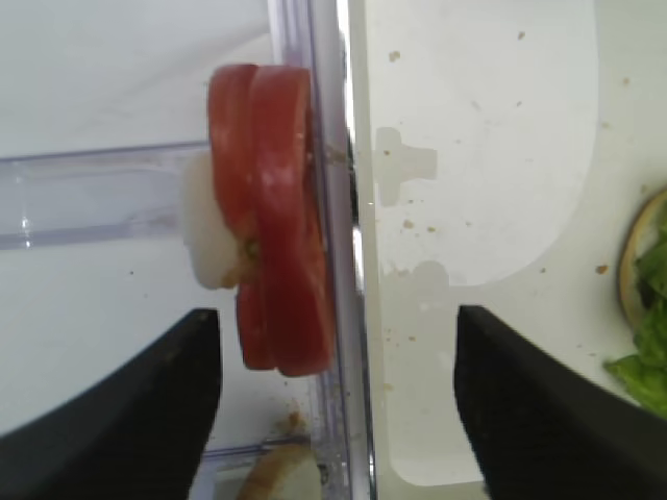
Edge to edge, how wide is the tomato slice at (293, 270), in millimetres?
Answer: 17 millimetres
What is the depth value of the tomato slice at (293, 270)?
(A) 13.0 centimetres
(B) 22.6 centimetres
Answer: A
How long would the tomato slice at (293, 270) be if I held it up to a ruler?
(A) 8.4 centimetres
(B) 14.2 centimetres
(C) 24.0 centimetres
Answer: A
